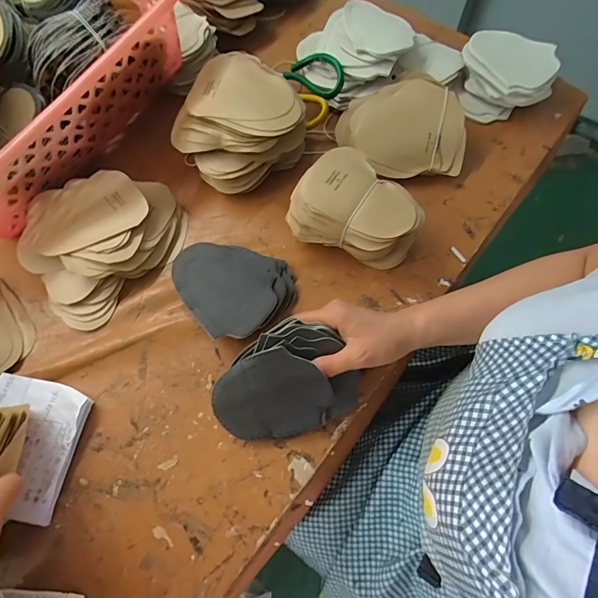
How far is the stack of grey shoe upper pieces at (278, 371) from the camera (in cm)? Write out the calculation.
Edge pixels: (217, 379), (361, 378)
Actual size: about 14.5 cm
Size in pixels = sqrt((361 - 217)^2 + (379 - 378)^2) = 144 px
Focal length: about 380 px
Distance = focal length * actual size / size in pixels = 380 * 14.5 / 144 = 38.3 cm
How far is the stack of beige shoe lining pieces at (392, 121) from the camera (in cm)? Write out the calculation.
Edge pixels: (334, 130), (466, 130)
Actual size: about 18.1 cm
Size in pixels = 466 - 334 = 132 px
Distance = focal length * actual size / size in pixels = 380 * 18.1 / 132 = 52.1 cm
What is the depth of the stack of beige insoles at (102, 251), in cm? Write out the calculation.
Edge pixels: (50, 308), (172, 193)
Actual size: about 21.4 cm
Size in pixels = sqrt((172 - 50)^2 + (308 - 193)^2) = 168 px
Distance = focal length * actual size / size in pixels = 380 * 21.4 / 168 = 48.4 cm
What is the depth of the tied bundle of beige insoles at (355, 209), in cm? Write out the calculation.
Edge pixels: (298, 181), (415, 237)
Actual size: about 16.0 cm
Size in pixels = sqrt((415 - 298)^2 + (237 - 181)^2) = 130 px
Distance = focal length * actual size / size in pixels = 380 * 16.0 / 130 = 46.8 cm
